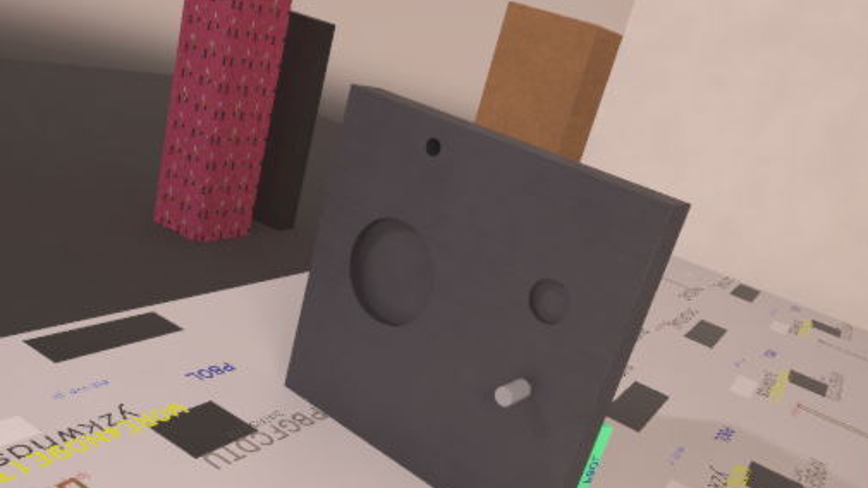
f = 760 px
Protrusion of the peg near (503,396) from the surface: 16 millimeters
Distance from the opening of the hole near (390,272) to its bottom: 6 millimeters
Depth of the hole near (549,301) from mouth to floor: 4 millimeters
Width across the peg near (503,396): 9 millimeters
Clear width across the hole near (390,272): 53 millimeters
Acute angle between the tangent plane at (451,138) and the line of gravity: 0 deg
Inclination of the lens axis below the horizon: 16 deg
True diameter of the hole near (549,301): 19 millimeters
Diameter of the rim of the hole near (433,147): 8 millimeters
